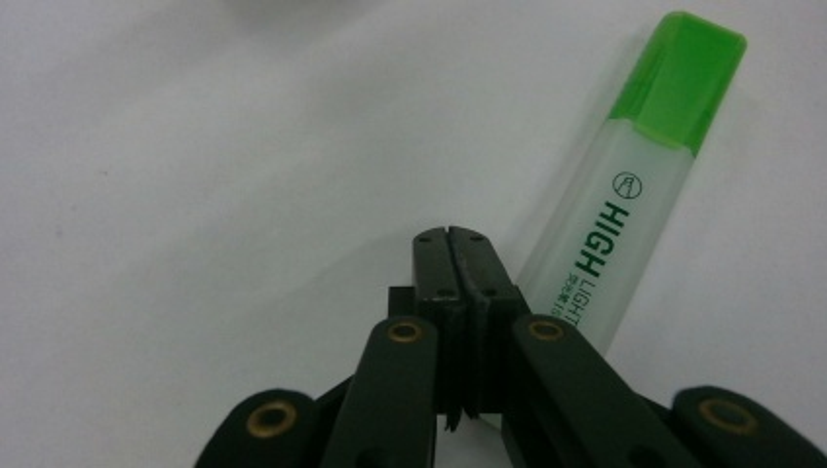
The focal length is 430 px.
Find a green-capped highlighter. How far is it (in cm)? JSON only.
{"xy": [584, 270], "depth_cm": 11.2}
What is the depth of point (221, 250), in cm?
11.9
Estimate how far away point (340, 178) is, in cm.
12.4
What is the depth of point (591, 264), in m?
0.112
